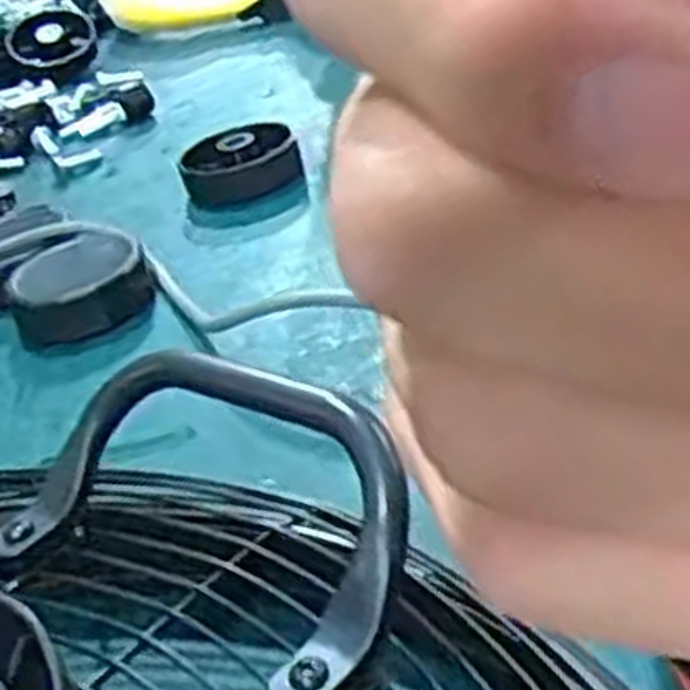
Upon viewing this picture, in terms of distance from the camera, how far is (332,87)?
0.804 metres

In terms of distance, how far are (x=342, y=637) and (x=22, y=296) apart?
14.17 inches

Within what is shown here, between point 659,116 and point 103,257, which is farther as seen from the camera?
point 103,257

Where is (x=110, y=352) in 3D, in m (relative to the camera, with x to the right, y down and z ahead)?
(-0.102, 0.003, 0.547)

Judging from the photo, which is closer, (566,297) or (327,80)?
(566,297)

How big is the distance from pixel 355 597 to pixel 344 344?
0.253 meters

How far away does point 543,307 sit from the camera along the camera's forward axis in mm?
114

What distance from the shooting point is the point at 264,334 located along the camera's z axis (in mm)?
528

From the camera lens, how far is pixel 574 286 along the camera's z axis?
111 mm

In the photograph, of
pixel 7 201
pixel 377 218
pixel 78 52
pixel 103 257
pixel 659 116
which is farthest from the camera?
pixel 78 52

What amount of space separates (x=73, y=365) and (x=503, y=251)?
0.452 metres

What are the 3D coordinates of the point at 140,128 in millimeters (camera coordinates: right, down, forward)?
(-131, -138, 792)

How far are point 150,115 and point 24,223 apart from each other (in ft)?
0.661

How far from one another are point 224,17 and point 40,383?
0.505 m

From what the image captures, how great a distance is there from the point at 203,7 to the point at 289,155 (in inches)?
13.63

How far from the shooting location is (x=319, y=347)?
511 mm

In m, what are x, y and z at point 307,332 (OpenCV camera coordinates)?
(-0.016, -0.005, 0.523)

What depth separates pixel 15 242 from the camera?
60.7 cm

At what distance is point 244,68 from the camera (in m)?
0.856

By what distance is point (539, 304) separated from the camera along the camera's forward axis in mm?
114

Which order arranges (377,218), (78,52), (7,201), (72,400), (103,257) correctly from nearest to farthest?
(377,218)
(72,400)
(103,257)
(7,201)
(78,52)

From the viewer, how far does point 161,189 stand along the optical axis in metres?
0.690

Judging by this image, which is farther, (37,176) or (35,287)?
(37,176)
